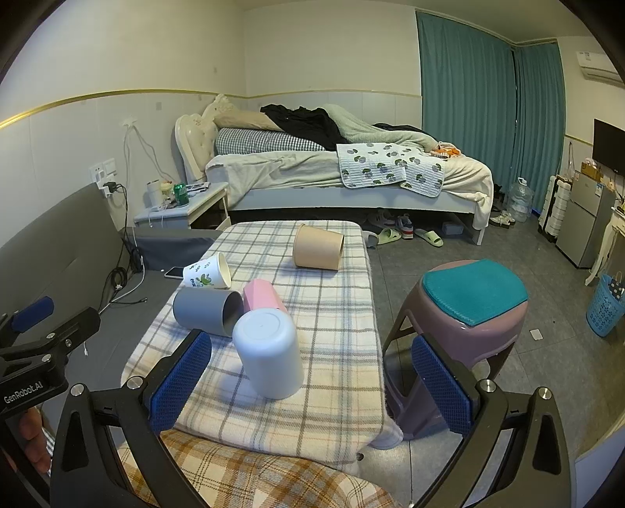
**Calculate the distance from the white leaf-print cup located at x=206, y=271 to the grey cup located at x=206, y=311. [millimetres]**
115 mm

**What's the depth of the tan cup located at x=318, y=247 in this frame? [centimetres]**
44.2 cm

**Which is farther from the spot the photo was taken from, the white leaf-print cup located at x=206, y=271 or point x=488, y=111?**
Point x=488, y=111

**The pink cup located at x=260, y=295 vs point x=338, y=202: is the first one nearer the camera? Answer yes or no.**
Yes

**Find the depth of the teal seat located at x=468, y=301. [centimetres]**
43.3 cm

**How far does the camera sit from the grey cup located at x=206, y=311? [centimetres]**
31.1 cm

